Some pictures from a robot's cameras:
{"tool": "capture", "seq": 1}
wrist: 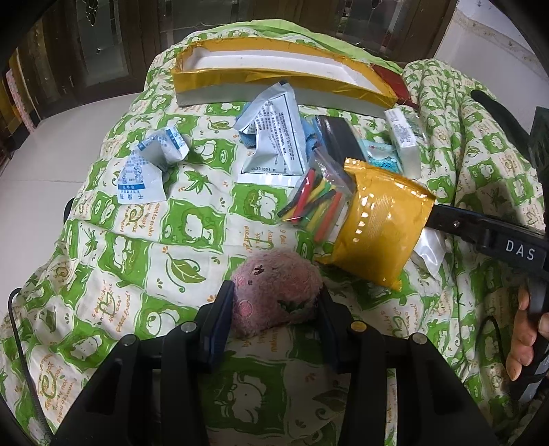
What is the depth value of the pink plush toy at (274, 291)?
103 millimetres.
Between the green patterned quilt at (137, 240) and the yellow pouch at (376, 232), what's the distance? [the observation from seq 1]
158 millimetres.
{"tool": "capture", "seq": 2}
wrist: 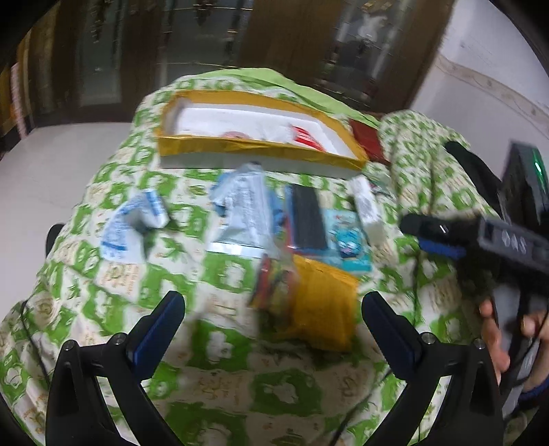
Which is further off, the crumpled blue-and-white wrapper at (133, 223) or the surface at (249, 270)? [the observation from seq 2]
The surface at (249, 270).
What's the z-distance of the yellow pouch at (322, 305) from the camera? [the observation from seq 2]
155 millimetres.
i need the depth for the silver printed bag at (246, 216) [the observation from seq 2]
178 millimetres.
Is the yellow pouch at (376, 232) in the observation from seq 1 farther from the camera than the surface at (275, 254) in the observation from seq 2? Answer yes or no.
No.
